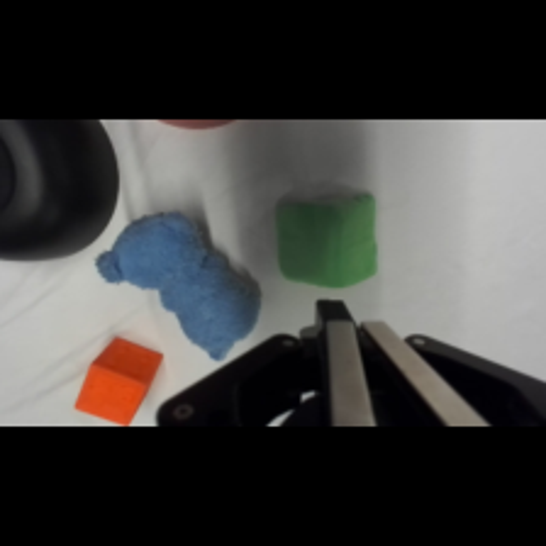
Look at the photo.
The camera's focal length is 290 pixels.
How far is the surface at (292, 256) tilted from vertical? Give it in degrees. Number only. 58
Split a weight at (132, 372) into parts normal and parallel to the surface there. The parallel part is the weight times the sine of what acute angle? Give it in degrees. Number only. 82
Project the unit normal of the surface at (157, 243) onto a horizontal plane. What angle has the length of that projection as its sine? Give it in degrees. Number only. 25
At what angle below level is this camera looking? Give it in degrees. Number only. 74
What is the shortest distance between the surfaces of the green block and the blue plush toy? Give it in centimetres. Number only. 3.0
